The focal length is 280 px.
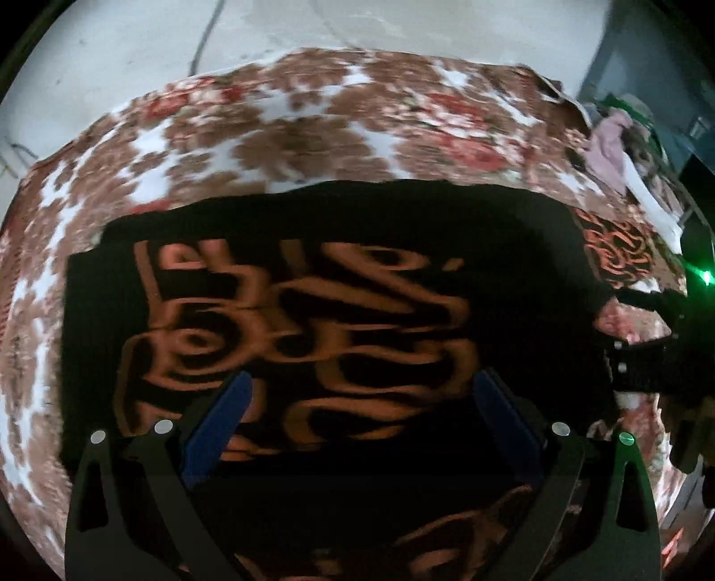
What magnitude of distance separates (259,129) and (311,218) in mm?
314

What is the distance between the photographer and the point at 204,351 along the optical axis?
0.184 metres

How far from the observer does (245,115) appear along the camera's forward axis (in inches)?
16.07

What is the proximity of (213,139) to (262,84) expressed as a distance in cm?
20.9

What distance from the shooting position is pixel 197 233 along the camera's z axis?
0.211 m

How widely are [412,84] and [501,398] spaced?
0.678 meters

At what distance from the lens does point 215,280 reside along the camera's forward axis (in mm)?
207

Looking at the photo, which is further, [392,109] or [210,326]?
[392,109]

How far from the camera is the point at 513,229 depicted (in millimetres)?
283

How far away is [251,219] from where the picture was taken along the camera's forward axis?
0.737 feet

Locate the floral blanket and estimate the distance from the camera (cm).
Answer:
(277, 134), 39.2 cm

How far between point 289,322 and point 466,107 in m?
0.636

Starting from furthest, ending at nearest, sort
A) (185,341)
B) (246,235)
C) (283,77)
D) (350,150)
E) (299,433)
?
(283,77)
(350,150)
(246,235)
(185,341)
(299,433)

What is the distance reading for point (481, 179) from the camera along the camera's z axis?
1.283 feet

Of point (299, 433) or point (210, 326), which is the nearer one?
point (299, 433)

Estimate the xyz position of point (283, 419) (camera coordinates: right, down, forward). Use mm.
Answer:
(-49, 77, 151)

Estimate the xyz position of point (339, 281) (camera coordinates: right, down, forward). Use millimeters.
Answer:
(-17, -10, 213)

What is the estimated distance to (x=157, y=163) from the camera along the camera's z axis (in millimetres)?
337
